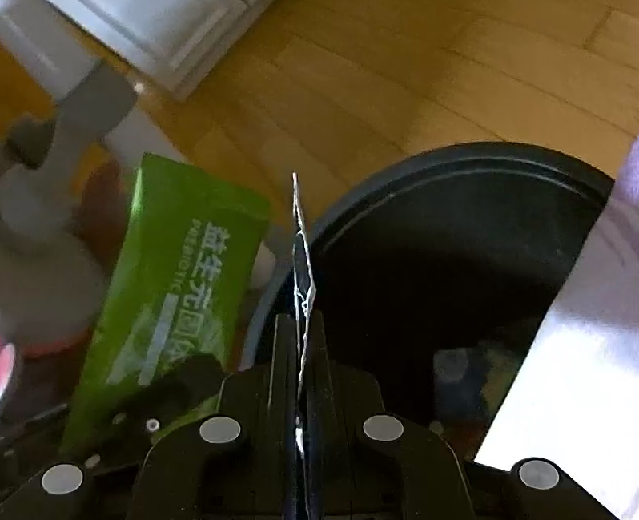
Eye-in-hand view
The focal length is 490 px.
**Question:** Tell me the distance from the viewpoint to the surface at (x=122, y=5). Measure in cm.
**Answer:** 147.0 cm.

**Question:** Estimate how far the surface at (x=122, y=5) lies from the surface at (x=550, y=218) in the physical scene. Measure in cm.
**Answer:** 167.6 cm.

**Question:** From the camera's point of view, which is nearer: the surface at (x=550, y=218) or the surface at (x=363, y=40)?
**Answer:** The surface at (x=550, y=218).

**Question:** Which has more distance from the camera: the surface at (x=363, y=153) or the surface at (x=272, y=136)?
**Answer:** The surface at (x=272, y=136).

